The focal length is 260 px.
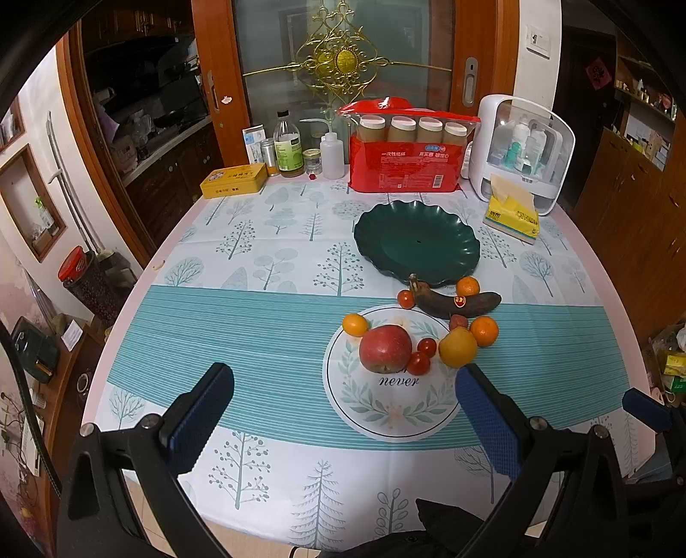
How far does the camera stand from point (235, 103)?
1.944ft

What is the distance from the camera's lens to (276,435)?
0.284 metres

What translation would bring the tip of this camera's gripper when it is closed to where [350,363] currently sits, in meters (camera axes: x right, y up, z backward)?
(0.012, -0.062, -0.215)

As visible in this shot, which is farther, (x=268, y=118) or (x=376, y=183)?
(x=268, y=118)

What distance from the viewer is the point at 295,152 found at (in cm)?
63.9

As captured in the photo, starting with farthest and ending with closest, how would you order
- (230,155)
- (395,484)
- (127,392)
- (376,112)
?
(230,155)
(376,112)
(127,392)
(395,484)

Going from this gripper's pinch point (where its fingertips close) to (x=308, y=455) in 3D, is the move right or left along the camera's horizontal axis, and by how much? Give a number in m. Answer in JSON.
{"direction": "left", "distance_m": 0.038}

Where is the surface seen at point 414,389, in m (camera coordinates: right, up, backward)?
(0.094, -0.127, -0.316)

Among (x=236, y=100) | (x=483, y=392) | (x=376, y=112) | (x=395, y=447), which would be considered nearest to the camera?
(x=483, y=392)

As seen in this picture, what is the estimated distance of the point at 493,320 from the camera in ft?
1.102

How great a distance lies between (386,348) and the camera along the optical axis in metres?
0.295

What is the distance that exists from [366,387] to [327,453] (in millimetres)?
99

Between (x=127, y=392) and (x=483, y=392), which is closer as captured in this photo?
(x=483, y=392)

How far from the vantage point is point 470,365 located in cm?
10.0

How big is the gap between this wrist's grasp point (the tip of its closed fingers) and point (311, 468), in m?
0.217

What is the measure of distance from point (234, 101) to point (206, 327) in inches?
25.99

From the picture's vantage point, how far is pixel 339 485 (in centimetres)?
24.3

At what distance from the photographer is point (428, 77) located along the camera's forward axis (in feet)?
1.768

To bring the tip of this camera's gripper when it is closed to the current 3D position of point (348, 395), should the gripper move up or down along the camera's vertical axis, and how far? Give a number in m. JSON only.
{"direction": "down", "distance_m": 0.097}

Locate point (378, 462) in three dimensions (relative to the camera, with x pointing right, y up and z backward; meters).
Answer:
(0.043, -0.201, -0.259)

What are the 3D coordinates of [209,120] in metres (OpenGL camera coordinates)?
(-1.064, 1.375, -1.610)

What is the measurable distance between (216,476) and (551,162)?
90.3 cm

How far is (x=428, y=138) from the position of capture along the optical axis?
49.6 cm

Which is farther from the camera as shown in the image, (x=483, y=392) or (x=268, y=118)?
(x=268, y=118)

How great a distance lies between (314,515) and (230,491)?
0.352ft

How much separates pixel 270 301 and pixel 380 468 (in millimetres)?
296

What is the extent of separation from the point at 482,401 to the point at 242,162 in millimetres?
908
